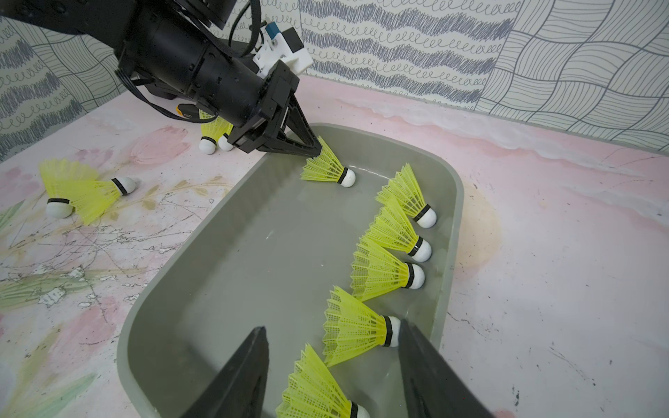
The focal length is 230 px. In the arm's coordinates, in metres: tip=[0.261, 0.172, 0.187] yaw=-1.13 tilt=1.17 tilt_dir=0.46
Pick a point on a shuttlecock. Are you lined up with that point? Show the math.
Shuttlecock: pixel (312, 396)
Where the gripper would land, going straight down: (336, 379)
Gap right in the picture ≈ -0.019 m
Gap up in the picture ≈ -0.011 m
Picture right, in the arm's axes = (cos(yaw), sin(yaw)) = (cos(-1.13), sin(-1.13)) = (0.427, -0.904)
Picture up, in the arm's axes = (-sin(yaw), cos(yaw)) = (0.904, 0.427)
Move = gap right × picture right + gap up × picture up = -0.019 × (0.427, -0.904) + (-0.011) × (0.904, 0.427) = (-0.018, 0.012) m
New position = tip + move = (0.261, 0.172) + (-0.018, 0.012) = (0.243, 0.184) m
Distance to move = √((-0.018)² + 0.012²) = 0.022 m
Lined up (within 0.02 m)? 0.022 ≥ 0.02, so no
